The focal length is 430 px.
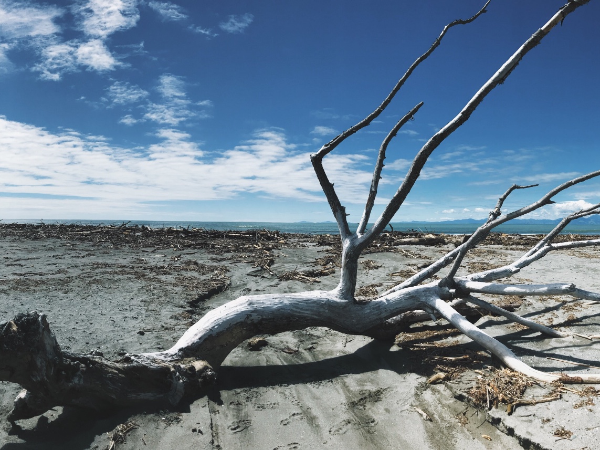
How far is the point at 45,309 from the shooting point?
5.97m

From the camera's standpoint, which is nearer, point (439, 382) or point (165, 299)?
point (439, 382)

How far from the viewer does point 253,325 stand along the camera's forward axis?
409 cm

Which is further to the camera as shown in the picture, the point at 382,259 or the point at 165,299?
the point at 382,259

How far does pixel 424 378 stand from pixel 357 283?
173 inches

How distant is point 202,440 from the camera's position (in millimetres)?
3028

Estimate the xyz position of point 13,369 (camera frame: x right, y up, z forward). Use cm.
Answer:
(-167, -87, 292)

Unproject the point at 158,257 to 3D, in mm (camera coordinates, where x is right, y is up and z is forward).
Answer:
(-3320, -801, 11287)

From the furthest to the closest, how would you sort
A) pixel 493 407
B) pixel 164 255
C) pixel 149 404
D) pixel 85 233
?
pixel 85 233 > pixel 164 255 > pixel 149 404 > pixel 493 407

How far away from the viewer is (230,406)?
3486 mm

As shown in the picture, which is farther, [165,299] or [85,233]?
[85,233]

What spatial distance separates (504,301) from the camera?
5585 millimetres

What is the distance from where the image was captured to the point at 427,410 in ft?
10.2

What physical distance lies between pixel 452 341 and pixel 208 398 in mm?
2458

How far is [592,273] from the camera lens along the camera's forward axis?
6956 mm

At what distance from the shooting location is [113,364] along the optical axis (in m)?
3.36

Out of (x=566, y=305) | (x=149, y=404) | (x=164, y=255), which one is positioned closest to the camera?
(x=149, y=404)

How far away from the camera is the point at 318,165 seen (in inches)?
169

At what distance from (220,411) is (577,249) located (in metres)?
11.9

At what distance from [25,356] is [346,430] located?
81.2 inches

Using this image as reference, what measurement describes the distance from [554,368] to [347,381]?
1.80 m

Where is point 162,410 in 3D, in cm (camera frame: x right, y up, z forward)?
(-97, -136, 337)

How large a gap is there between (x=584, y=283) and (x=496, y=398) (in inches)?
176
